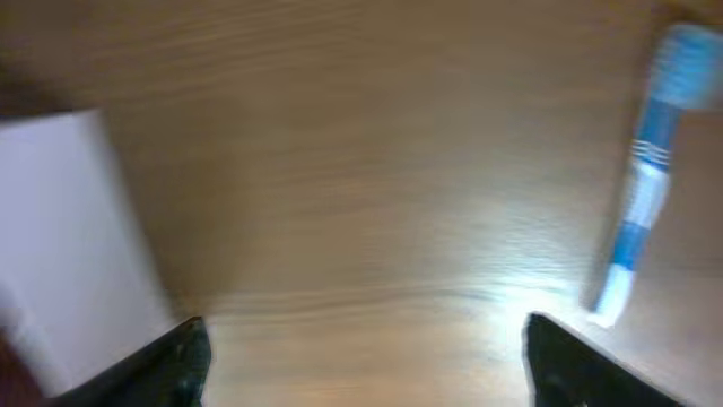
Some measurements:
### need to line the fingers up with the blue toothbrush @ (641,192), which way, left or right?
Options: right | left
right

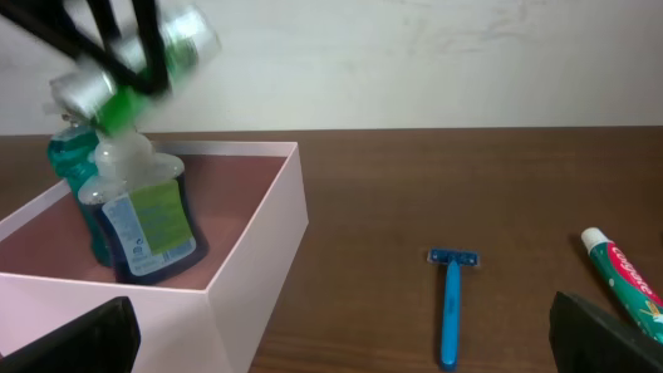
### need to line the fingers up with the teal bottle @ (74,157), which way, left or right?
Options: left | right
left

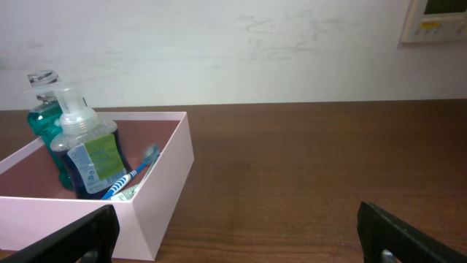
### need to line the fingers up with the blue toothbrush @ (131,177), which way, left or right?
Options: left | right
left

